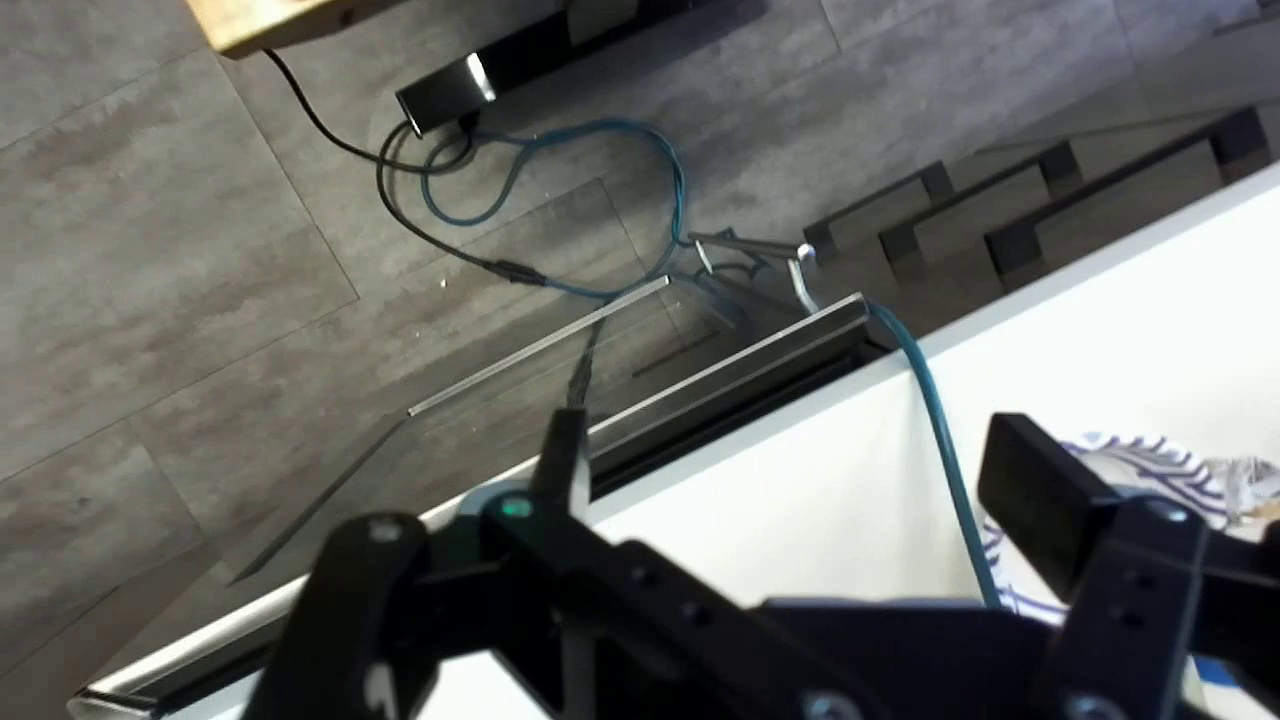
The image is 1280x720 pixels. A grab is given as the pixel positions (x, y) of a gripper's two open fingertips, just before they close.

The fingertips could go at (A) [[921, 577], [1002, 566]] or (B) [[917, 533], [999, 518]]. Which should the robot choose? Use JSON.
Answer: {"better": "B", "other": "off_balance"}

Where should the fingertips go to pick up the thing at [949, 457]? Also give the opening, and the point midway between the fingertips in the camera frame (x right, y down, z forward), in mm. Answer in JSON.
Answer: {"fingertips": [[920, 490], [964, 476]], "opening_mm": 27, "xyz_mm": [180, 73, 444]}

